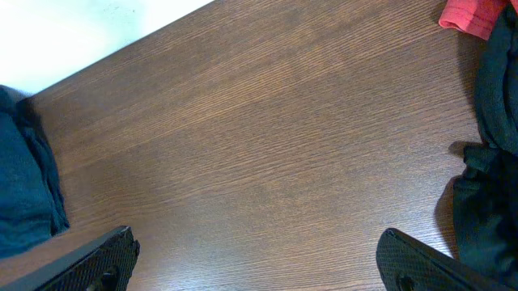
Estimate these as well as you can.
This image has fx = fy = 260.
delta to the red cloth located at <470, 15> (gripper frame) - right: 21.7 centimetres; up: 8.1 centimetres; forward: 22.7 centimetres
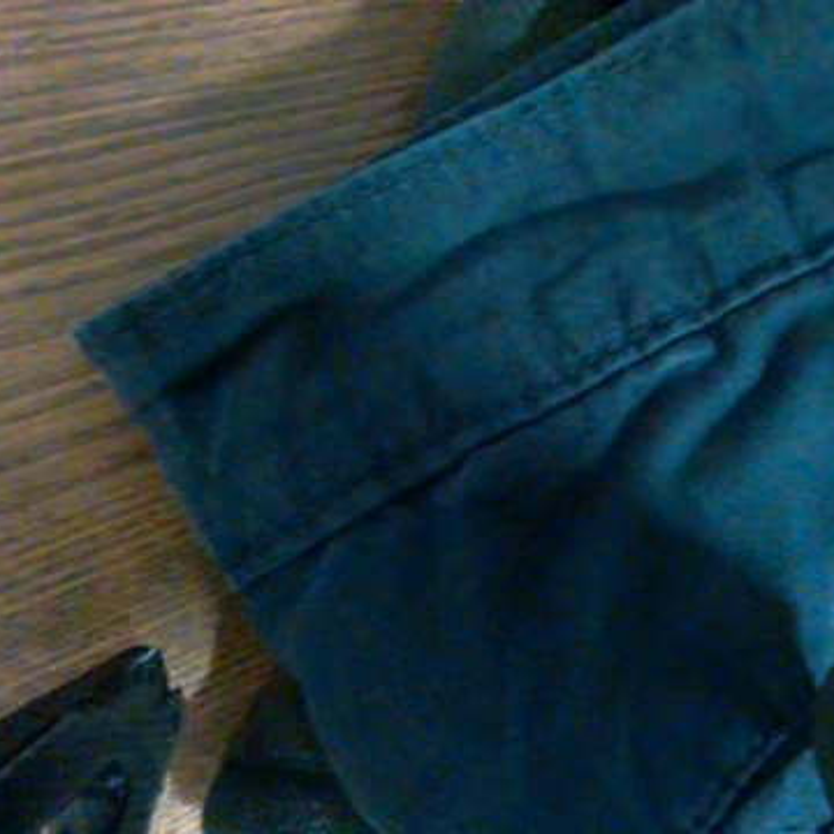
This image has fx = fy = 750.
delta to the navy garment located at <714, 385> (gripper frame) - right: 3.0 centimetres; up: 3.3 centimetres; forward: 2.2 centimetres
